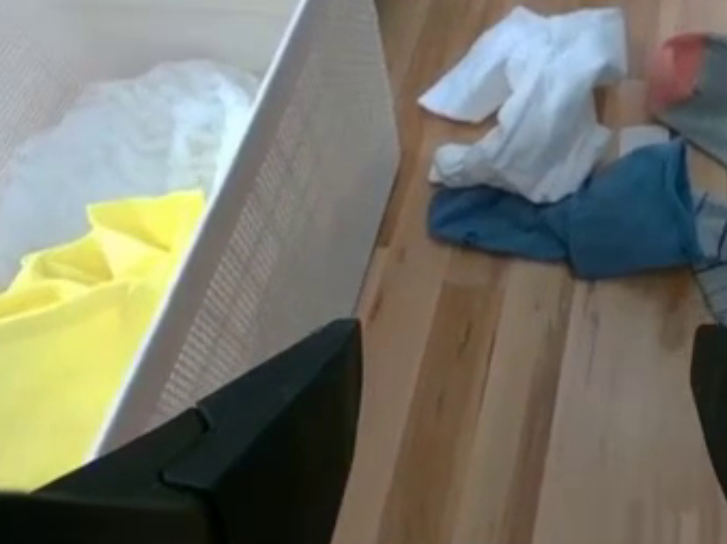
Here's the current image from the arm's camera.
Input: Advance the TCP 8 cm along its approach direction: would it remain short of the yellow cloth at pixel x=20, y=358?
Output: yes
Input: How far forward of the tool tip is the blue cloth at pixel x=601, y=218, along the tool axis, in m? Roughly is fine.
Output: 0.33 m
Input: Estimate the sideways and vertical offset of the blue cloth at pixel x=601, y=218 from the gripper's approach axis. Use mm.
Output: right: 77 mm, down: 83 mm
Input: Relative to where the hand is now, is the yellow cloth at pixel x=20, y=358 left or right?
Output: left
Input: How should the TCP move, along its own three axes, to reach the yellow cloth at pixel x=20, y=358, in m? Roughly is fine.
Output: left: 0.20 m, down: 0.09 m, forward: 0.17 m
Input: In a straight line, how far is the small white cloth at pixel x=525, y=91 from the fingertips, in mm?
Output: 383 mm
